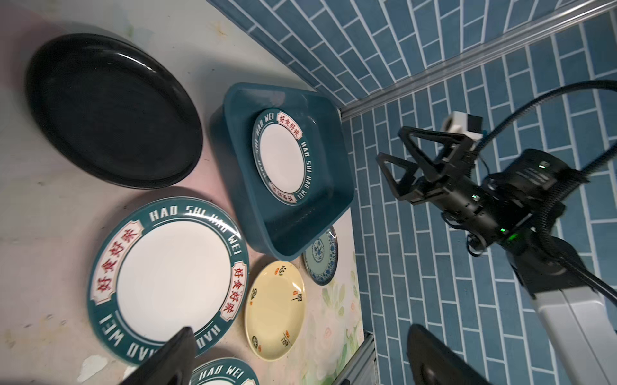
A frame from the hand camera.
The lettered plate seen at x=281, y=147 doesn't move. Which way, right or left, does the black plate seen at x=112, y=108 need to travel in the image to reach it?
right
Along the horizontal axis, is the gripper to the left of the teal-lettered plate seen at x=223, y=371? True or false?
false
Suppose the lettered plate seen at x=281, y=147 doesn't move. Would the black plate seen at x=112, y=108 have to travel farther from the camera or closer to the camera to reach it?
farther
